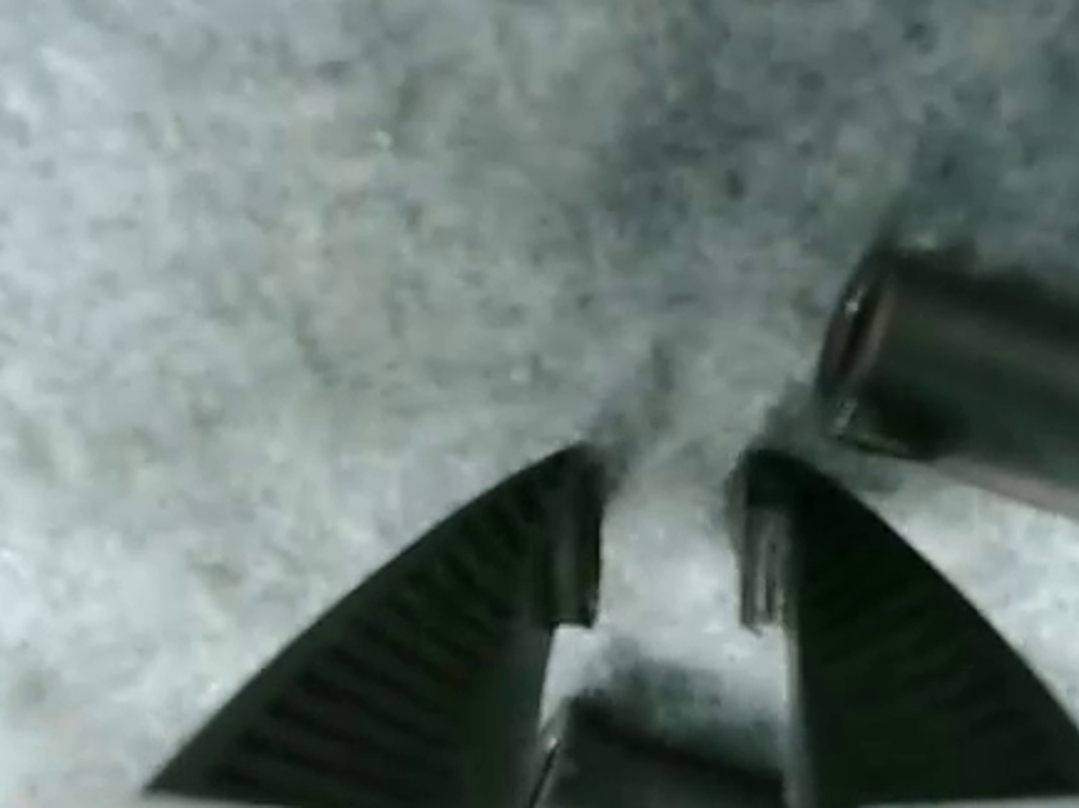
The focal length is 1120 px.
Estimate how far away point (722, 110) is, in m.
0.12
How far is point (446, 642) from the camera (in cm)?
9.5
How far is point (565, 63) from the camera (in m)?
0.12
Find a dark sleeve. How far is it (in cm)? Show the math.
Location: (1033, 391)
Edge pixels: (1002, 497), (1067, 293)
Apparent size = sqrt((1067 - 1002)^2 + (497 - 293)^2) = 214 px
Physical size: about 2.3 cm
Distance = focal length * physical size / apparent size = 1120 * 2.3 / 214 = 12.0 cm
